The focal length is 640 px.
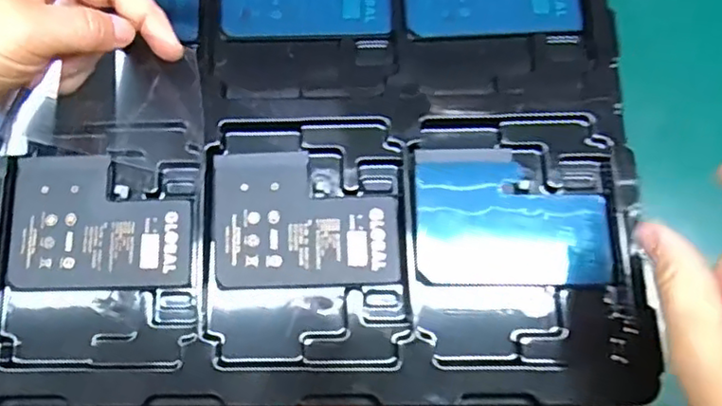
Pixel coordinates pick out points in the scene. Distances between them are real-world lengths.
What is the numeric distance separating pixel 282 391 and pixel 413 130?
13.9 cm

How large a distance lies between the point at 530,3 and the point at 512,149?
80 mm

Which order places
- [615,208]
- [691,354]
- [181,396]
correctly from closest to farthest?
[691,354]
[181,396]
[615,208]

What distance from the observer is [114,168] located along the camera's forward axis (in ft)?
1.027

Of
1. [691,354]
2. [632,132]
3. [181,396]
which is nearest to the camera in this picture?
[691,354]

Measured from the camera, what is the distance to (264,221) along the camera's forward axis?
0.311 meters

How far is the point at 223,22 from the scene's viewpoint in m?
0.328

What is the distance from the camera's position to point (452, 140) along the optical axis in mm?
325

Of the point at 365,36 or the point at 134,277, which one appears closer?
the point at 134,277

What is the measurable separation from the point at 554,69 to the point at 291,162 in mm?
142

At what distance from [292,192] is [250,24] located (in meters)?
0.094

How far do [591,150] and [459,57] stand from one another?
8.0 cm

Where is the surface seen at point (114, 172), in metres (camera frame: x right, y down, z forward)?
(-0.126, -0.016, 0.313)

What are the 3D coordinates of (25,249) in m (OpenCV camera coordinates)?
(-0.165, 0.023, 0.298)

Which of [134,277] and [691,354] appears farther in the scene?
[134,277]

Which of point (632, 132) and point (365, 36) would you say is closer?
point (365, 36)

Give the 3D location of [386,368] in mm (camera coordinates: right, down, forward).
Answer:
(10, 75, 296)

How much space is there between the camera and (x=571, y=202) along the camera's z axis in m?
0.326

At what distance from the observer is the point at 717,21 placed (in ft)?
1.360

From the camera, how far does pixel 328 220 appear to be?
314 millimetres

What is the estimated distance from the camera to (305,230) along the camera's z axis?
312 millimetres

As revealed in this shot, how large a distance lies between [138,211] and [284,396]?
114 mm

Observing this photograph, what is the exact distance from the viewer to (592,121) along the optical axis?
0.327 m
